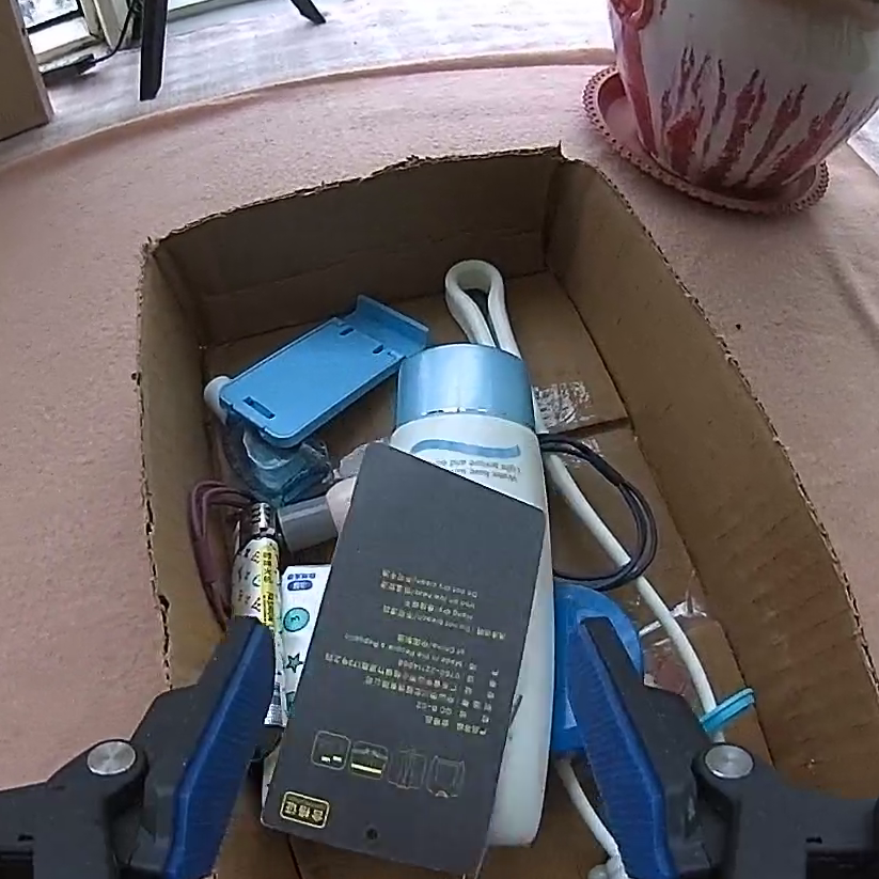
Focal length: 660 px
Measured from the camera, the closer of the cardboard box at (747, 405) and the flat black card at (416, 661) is the flat black card.
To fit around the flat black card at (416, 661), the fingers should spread 5 centimeters.
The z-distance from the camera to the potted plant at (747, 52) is 21 centimeters.
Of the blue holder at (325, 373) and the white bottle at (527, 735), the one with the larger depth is the blue holder.
